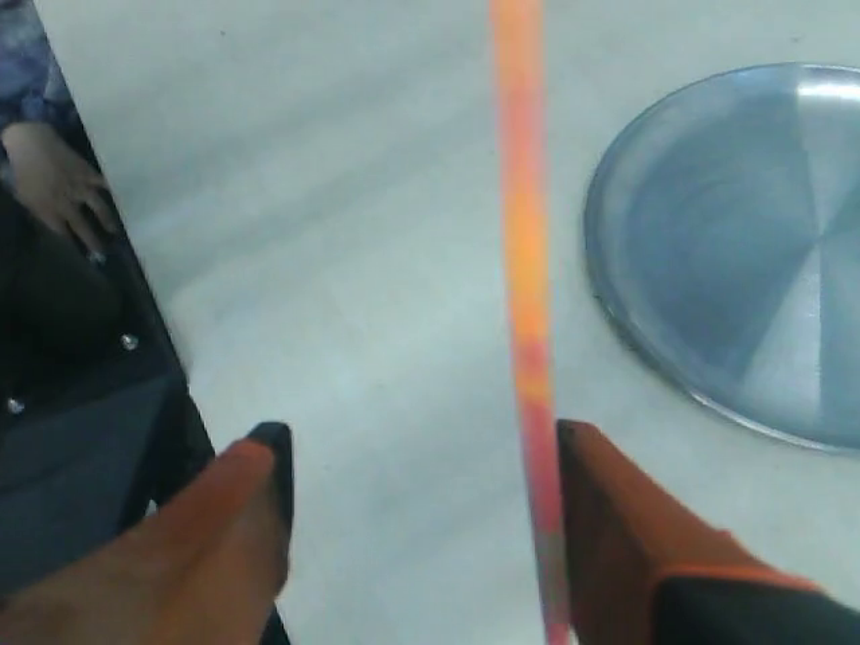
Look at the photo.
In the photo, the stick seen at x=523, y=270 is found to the right of the gripper.
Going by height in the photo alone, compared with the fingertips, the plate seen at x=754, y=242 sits higher.
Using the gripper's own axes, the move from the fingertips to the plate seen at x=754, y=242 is 198 mm right, 38 mm down and 281 mm forward.
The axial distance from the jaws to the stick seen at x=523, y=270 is 293 mm.
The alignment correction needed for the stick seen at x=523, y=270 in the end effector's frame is 64 mm right and 59 mm down.
